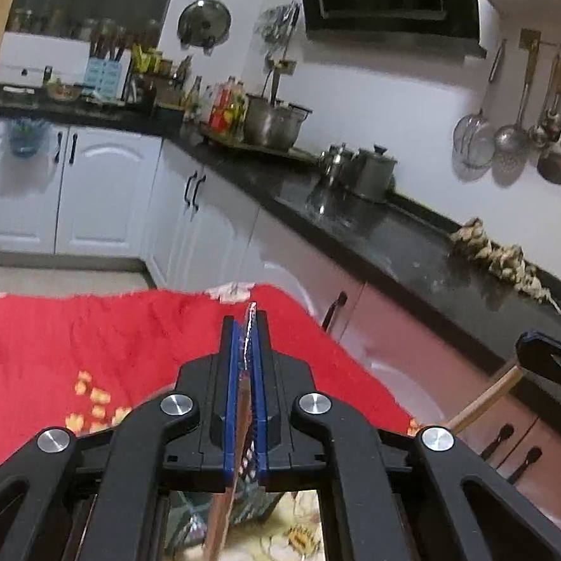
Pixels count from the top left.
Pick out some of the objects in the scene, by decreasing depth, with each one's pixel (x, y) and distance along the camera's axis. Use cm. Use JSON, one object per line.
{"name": "white cabinet", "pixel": [107, 180], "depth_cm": 160.2}
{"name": "white cabinet", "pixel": [176, 174], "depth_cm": 149.0}
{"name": "metal pot", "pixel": [276, 127], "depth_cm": 140.3}
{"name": "white cabinet", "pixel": [220, 220], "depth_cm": 117.3}
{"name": "hanging kitchen utensil", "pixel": [474, 145], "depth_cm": 96.9}
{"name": "white cabinet", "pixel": [274, 255], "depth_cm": 91.9}
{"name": "hanging kitchen utensil", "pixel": [511, 141], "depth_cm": 86.9}
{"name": "white cabinet", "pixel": [426, 376], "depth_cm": 54.0}

